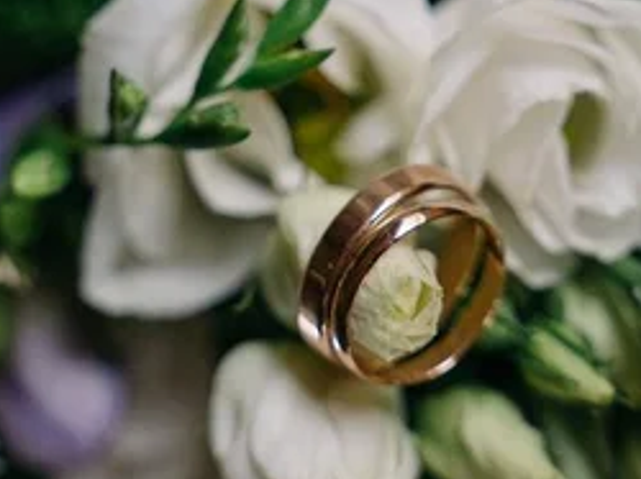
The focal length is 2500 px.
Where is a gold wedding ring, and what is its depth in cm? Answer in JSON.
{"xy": [373, 242], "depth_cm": 23.3}
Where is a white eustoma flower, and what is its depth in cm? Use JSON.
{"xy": [175, 26], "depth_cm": 24.9}
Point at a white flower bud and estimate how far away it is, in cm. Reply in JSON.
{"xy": [311, 462], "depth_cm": 24.7}
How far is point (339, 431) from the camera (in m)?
0.250
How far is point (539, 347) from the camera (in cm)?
25.0
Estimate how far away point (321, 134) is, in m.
0.265
